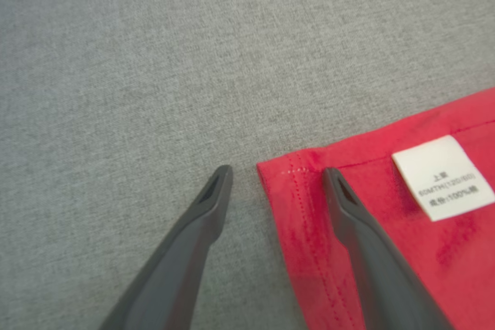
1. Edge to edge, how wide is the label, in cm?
2.8 cm
